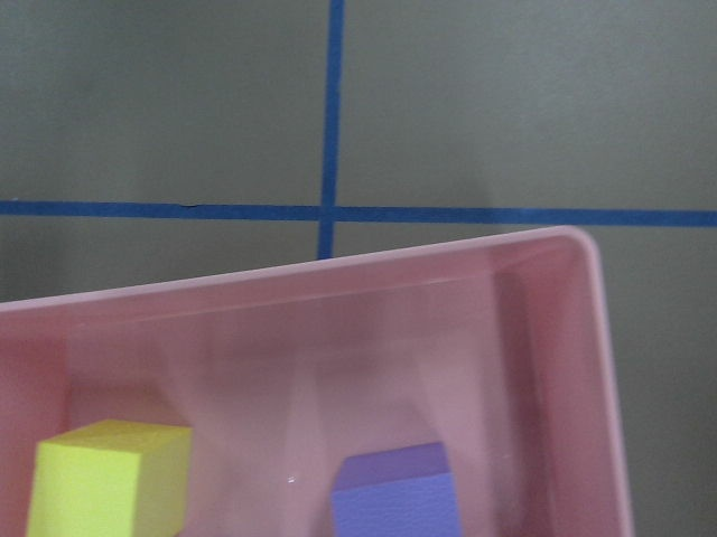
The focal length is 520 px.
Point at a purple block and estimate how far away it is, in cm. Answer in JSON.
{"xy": [399, 493], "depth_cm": 25.3}
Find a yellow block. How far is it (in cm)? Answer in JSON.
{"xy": [105, 480], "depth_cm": 26.8}
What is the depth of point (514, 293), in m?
0.322
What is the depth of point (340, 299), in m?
0.332
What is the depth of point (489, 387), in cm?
32.0
